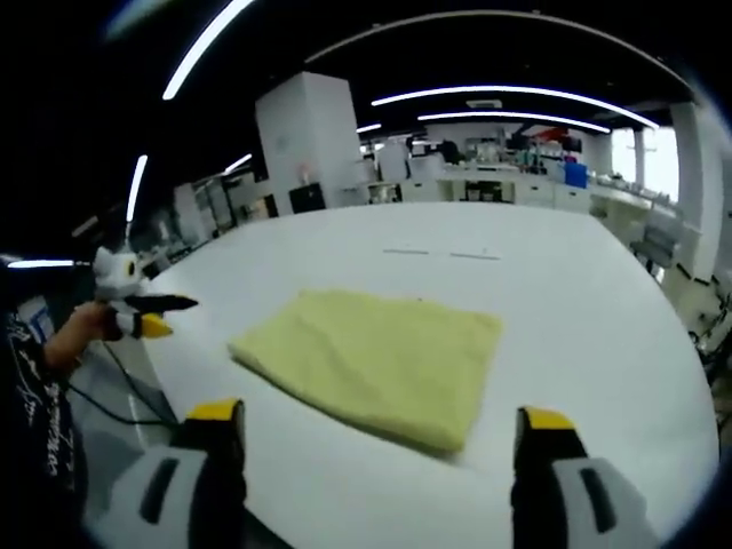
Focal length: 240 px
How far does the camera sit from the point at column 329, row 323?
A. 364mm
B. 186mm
A. 364mm
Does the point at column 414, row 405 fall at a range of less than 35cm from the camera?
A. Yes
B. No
A. Yes
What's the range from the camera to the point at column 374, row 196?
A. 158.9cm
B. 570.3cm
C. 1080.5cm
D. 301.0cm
D. 301.0cm
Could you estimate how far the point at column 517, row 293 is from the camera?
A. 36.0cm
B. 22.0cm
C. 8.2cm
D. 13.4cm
A. 36.0cm
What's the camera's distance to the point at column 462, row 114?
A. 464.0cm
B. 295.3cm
A. 464.0cm
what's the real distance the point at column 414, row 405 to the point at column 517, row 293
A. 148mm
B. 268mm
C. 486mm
B. 268mm
